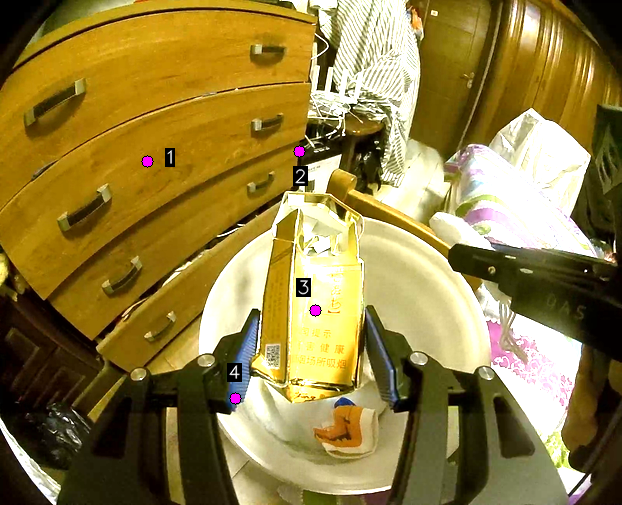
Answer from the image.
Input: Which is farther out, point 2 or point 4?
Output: Looks like point 2.
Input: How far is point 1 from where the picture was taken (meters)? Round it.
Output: Close to 0.30 m.
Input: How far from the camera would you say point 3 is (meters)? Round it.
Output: It's about 0.10 m away.
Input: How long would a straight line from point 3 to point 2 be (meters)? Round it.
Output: About 0.71 m, straight-line.
